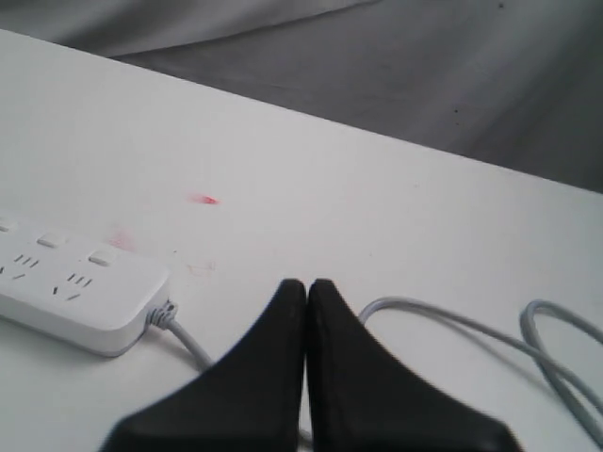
Operator: what sideways move puts the gripper in line with the power strip?
Robot: Left by 141 mm.
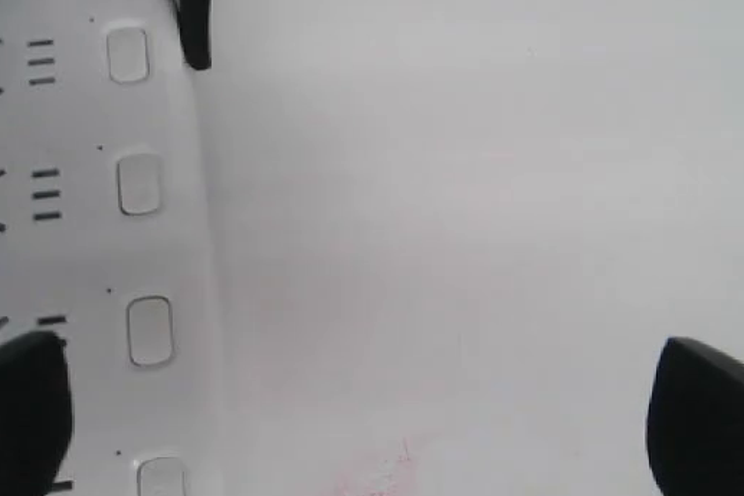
Operator: what sideways move puts the gripper in line with the switch at [148, 314]?
Robot: Left by 56 mm.
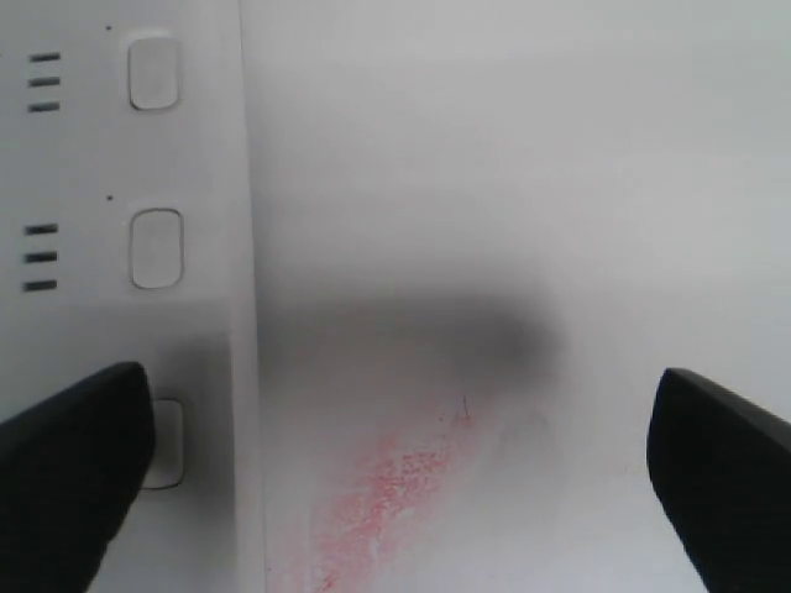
Operator: what sideways move puts the gripper in line with the switch at [157, 229]?
Robot: Left by 52 mm.
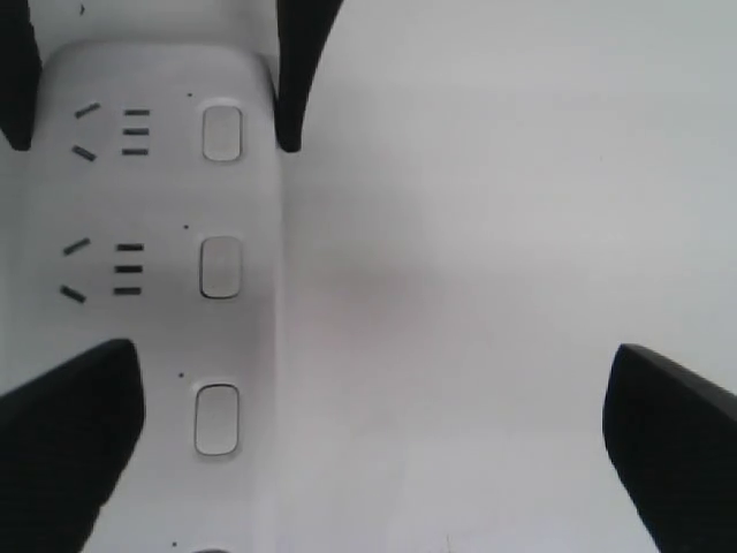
Operator: what sideways move puts the gripper in line with the switch at [221, 262]?
Robot: Left by 43 mm.
